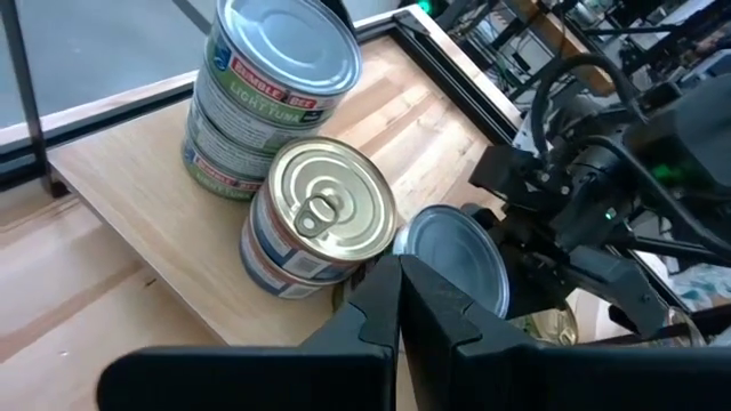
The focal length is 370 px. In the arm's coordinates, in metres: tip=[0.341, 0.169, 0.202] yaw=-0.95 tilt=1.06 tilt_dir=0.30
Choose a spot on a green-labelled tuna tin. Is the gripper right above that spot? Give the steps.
Green-labelled tuna tin: pixel (282, 51)
Going straight down, the gripper lands at: (236, 389)
Offset right in the image ~ -0.044 m, after correcting for the viewing angle (in raw pixels, the point is right of the landing spot)
Offset up in the image ~ 0.136 m
Image right, in the arm's axes = (cos(yaw), sin(yaw)) = (cos(-0.95), sin(-0.95)) = (0.582, -0.813)
Image up, in the arm's axes = (-sin(yaw), cos(yaw)) = (0.813, 0.582)
Move = offset right * image right + offset up * image up = -0.044 * (0.582, -0.813) + 0.136 * (0.813, 0.582) = (0.085, 0.115) m
Target = tip + move = (0.341, 0.169) + (0.085, 0.115) = (0.426, 0.284) m
Distance to move = sqrt(0.085**2 + 0.115**2) = 0.143 m
Lined up (within 0.02 m)? 0.143 >= 0.02, so no
